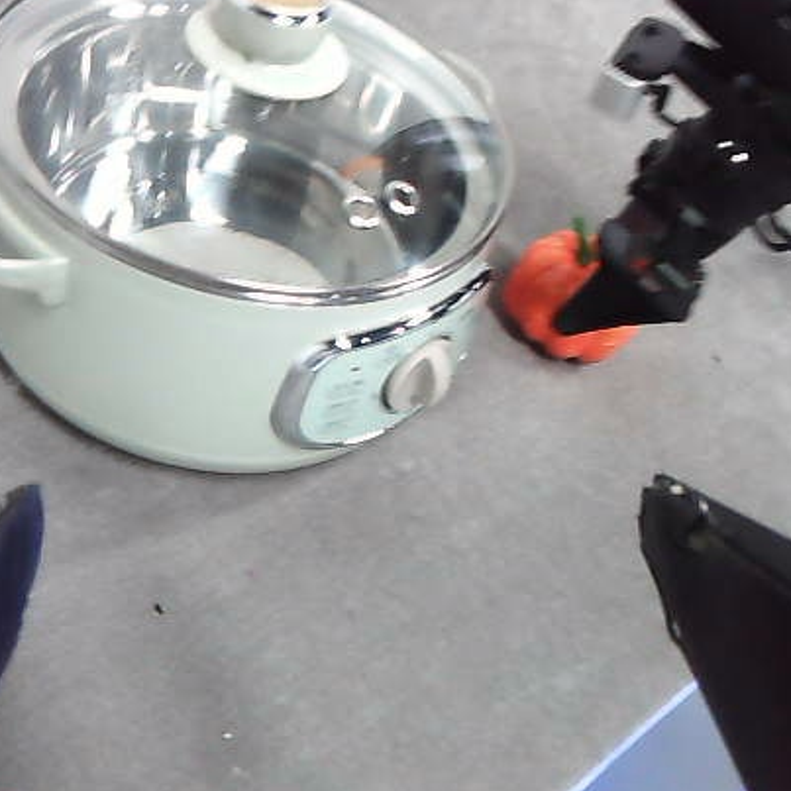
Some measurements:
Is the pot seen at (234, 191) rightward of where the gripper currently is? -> No.
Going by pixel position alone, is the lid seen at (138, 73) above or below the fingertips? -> Above.
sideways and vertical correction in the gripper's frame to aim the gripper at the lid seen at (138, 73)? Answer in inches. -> Left by 4.1 in, then up by 1.4 in.
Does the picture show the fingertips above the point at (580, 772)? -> Yes.
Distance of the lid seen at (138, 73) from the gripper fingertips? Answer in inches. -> 14.5 in.
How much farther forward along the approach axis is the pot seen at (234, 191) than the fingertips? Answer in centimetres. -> 39.2 cm.
